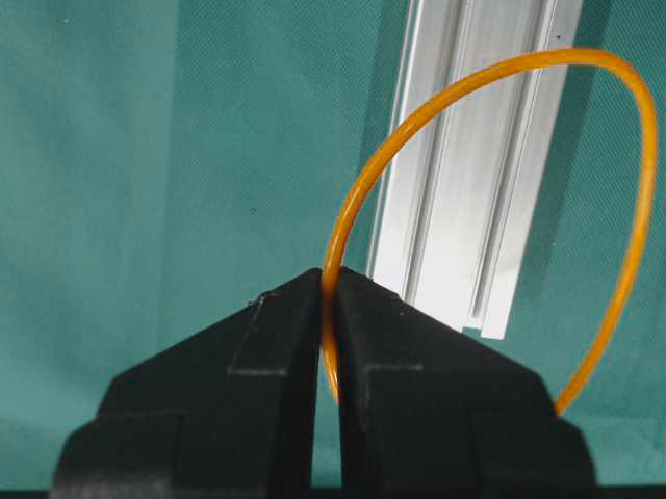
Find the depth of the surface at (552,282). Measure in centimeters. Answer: About 32.3 cm
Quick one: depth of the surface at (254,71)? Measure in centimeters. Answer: About 28.0 cm
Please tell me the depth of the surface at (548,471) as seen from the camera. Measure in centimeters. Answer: About 6.8 cm
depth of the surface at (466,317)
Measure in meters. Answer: About 0.297 m
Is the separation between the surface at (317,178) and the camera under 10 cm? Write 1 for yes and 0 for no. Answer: 0
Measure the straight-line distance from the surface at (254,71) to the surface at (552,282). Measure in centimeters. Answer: About 16.9 cm
